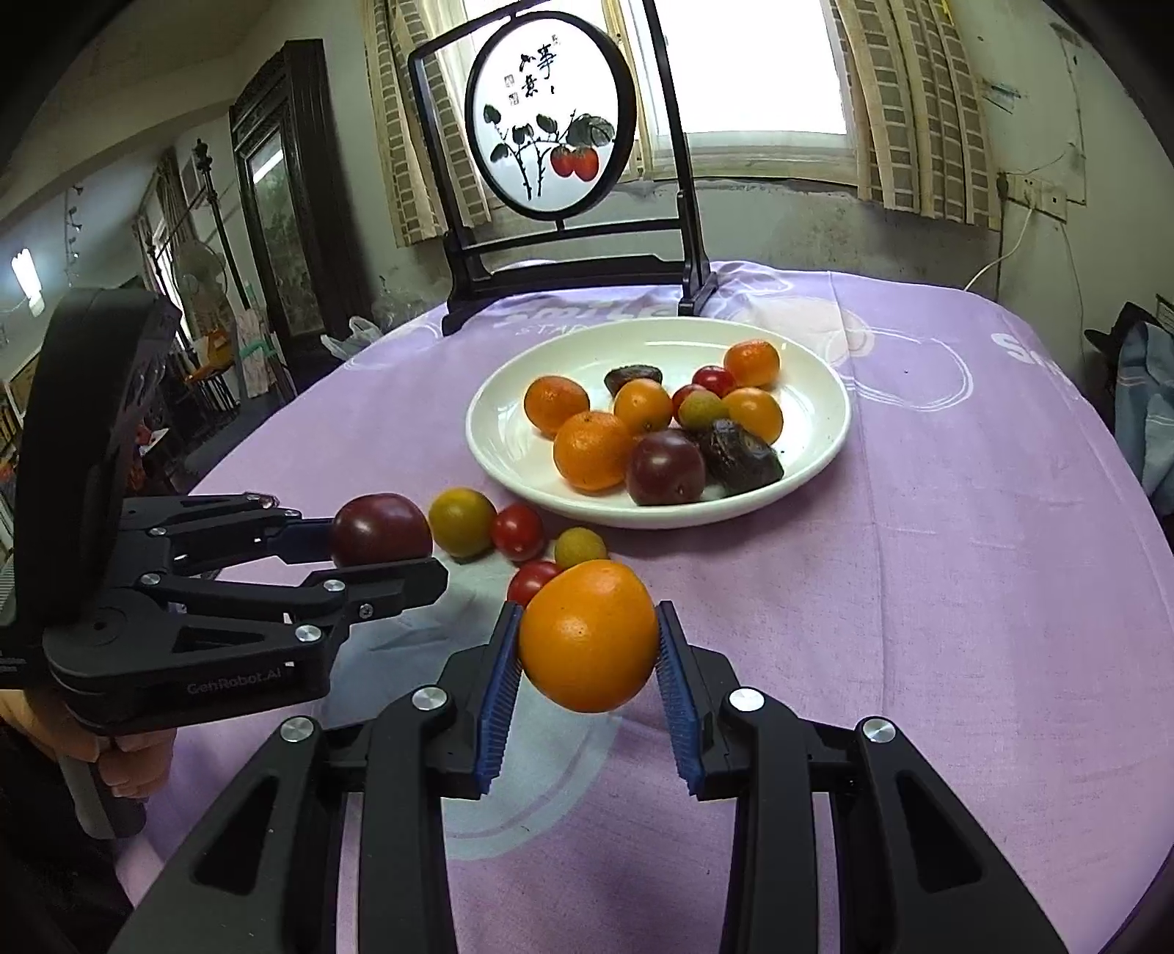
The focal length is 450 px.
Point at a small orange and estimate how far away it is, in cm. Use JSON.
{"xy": [556, 398], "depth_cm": 28.4}
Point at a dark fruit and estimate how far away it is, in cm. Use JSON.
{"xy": [666, 465], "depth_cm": 19.7}
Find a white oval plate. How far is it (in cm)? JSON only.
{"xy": [507, 445], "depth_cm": 29.6}
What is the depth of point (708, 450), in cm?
22.1
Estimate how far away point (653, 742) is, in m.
0.15
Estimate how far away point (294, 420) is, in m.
0.45
